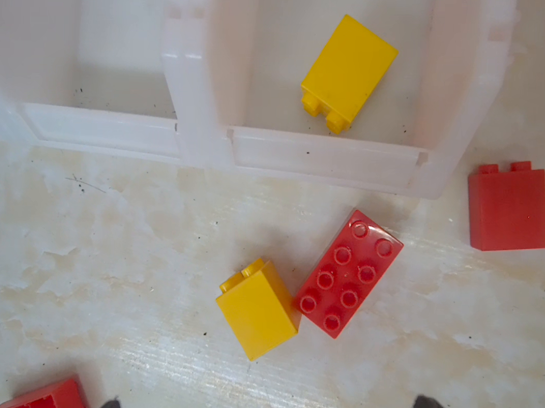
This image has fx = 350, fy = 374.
**From the camera's view, which way should the loose yellow brick at (259, 308) be slid if it is meant to get closer to the red block at (507, 210) sideways: right or left?
A. right
B. left**
A. right

**To grab the loose yellow brick at (259, 308) from the side while staying clear of the red studded brick at (349, 274), approach from its left or right side, camera's view?
A. left
B. right**
A. left

**If a cloth were dragged sideways across the view toward the left, which would be the final one it met, the red block at (507, 210) or the red studded brick at (349, 274)?
A. the red block
B. the red studded brick**
B. the red studded brick

